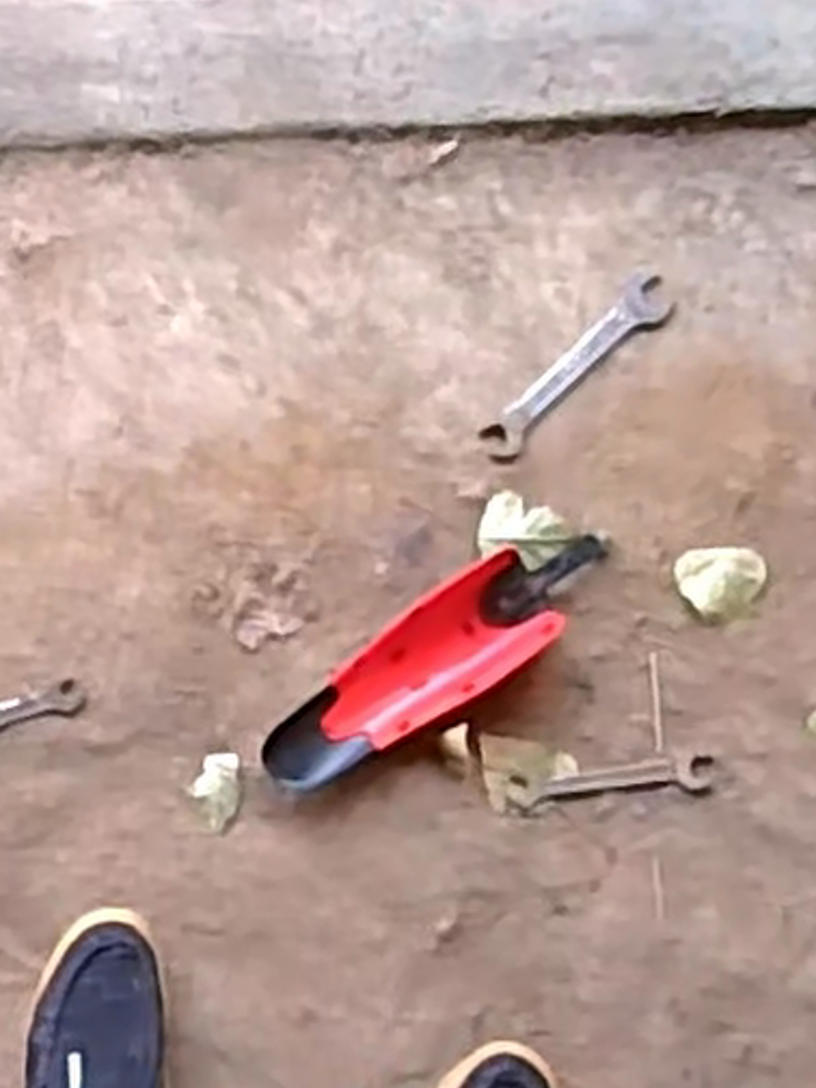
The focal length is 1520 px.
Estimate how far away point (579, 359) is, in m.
1.139
